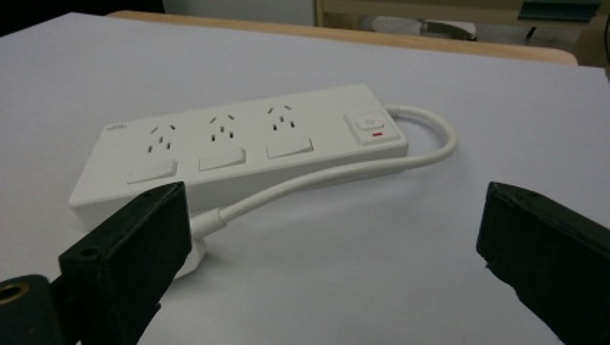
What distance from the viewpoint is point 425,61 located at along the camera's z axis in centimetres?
33.4

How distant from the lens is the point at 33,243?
0.191 m

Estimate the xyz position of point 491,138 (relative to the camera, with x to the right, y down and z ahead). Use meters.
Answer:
(0.141, -0.026, 0.233)

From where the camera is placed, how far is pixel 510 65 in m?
0.315

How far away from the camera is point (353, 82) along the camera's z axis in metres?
0.310

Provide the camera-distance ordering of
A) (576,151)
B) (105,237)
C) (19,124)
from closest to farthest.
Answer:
(105,237) < (576,151) < (19,124)

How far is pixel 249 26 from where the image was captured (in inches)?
20.23

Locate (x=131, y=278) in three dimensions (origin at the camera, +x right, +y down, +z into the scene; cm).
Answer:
(-3.6, 2.2, 6.5)

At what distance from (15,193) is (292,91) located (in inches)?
9.24

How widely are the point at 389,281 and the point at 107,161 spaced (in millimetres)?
192

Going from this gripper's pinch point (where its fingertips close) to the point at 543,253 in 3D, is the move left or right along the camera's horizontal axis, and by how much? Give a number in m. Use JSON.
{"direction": "right", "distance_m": 0.046}

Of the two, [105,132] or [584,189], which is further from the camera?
[105,132]

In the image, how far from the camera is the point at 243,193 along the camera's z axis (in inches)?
7.85

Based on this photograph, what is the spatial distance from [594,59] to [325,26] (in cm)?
115.0

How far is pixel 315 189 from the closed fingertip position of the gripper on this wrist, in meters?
0.096

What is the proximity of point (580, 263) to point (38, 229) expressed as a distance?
0.265 metres

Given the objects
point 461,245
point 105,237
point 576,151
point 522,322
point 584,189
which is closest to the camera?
point 105,237

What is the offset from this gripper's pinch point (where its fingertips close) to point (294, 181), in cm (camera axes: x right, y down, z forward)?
(-1.4, -0.4, 4.4)

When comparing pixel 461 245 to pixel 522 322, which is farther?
pixel 461 245

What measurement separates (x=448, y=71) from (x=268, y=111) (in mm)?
197

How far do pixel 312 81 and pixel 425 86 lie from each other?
10.9 cm

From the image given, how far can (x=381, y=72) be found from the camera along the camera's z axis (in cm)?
32.3

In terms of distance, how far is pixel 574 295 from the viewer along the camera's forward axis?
6.6cm

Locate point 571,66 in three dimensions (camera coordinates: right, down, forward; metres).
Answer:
(0.262, -0.104, 0.302)

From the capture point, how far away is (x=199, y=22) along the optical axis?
54.6 cm

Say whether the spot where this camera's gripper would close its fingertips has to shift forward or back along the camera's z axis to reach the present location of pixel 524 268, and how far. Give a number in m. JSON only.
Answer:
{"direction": "back", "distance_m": 0.035}

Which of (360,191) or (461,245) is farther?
(360,191)
